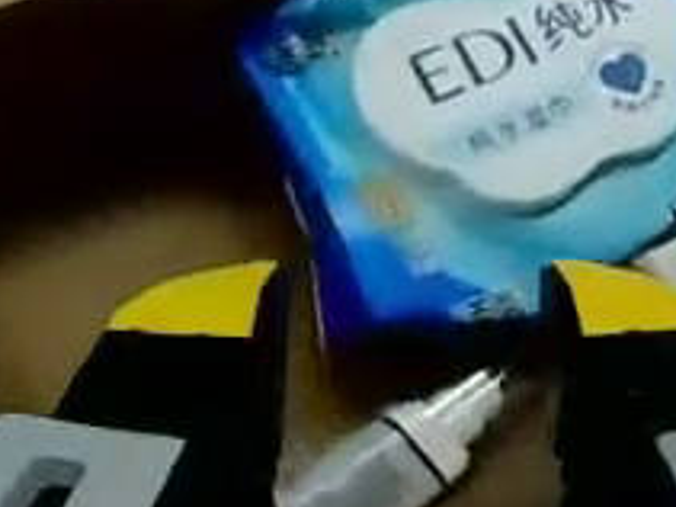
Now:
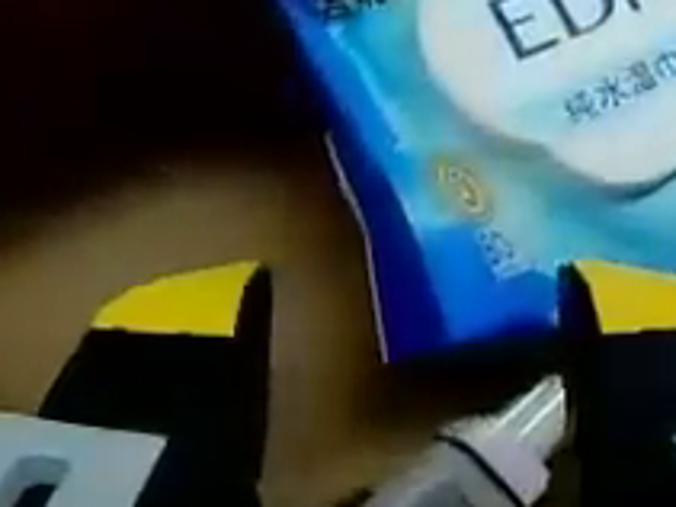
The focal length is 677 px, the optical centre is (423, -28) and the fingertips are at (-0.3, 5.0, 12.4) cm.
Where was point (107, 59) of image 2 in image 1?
[103, 96]
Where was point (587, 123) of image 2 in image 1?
[488, 155]
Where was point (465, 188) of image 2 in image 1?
[389, 206]
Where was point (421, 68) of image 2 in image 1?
[354, 111]
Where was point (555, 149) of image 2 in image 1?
[463, 176]
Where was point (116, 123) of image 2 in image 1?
[108, 155]
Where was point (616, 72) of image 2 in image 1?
[514, 113]
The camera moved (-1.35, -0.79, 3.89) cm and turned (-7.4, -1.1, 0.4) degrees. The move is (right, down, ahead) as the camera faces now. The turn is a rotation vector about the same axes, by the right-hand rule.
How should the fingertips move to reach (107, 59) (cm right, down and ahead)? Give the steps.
In image 1: (103, 96)
Lens distortion: too large to triangulate
Estimated depth ≈ 14.9 cm
Right of the camera ≈ -7.6 cm
Down from the camera ≈ 2.1 cm
From the fingertips = (right, down, depth) - fingertips = (-7.6, 2.1, 14.9) - (-0.3, 5.0, 12.4) = (-7.3, -2.9, 2.5) cm
Between the fingers? no
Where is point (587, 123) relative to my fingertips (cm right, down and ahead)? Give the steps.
In image 1: (488, 155)
Lens distortion: small
Without the rotation = (488, 155) rotated by (7.4, 1.1, -0.4) degrees = (500, 64)
Parallax in x = 500 - 587 = -87 px
Pixels from centre = 500 - 423 = 77 px
Depth = (focal length × move right - pixels from centre × move ahead) / parallax = (677 × (-1.35) - 77 × 3.89) / (-87) = (-913.95 - 299.53) / (-87) = -1213.48 / (-87) = 13.9 cm
Right of the camera ≈ 3.5 cm
Down from the camera ≈ 3.2 cm
From the fingertips = (right, down, depth) - fingertips = (3.5, 3.2, 13.9) - (-0.3, 5.0, 12.4) = (3.8, -1.8, 1.5) cm
Between the fingers? no
